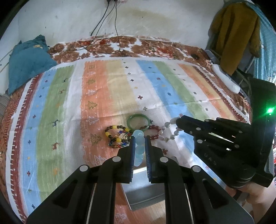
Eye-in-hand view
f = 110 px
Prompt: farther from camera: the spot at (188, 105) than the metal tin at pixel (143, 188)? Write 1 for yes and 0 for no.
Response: 1

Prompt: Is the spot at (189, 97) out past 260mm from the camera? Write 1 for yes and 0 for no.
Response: 1

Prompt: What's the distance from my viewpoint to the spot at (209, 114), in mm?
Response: 451mm

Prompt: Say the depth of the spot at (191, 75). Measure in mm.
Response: 660mm

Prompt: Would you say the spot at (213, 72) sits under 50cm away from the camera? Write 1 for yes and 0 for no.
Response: 0

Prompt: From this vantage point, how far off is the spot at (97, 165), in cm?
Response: 23.8cm

